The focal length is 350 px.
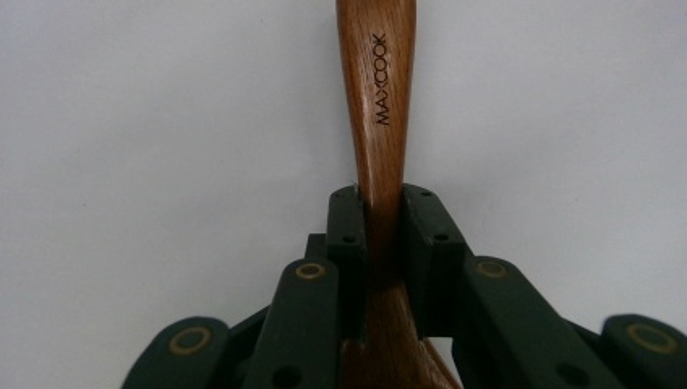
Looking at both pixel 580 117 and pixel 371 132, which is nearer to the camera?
pixel 371 132

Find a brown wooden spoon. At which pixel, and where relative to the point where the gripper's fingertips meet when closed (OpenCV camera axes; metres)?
[376, 106], offset (-0.002, -0.028, -0.025)

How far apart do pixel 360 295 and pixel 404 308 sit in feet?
0.068

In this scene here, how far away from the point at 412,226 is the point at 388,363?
0.037 meters

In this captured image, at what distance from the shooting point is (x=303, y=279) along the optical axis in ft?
0.220

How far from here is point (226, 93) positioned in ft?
0.388

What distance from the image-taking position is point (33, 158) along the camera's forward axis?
0.113 m

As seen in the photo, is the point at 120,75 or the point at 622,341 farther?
the point at 120,75

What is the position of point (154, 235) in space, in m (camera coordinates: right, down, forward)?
(-0.060, 0.014, 0.113)

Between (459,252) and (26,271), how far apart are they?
0.426ft

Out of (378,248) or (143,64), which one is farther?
(143,64)

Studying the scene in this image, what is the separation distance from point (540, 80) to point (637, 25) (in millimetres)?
44

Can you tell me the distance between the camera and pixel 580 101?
12.5cm

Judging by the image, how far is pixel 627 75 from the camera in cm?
12.7

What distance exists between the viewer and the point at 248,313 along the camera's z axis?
0.112 meters

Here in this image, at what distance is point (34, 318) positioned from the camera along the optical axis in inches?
4.28

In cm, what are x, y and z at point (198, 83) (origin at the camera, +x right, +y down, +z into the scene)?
(-4.8, -3.7, 11.8)

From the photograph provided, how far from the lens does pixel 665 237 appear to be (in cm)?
12.2
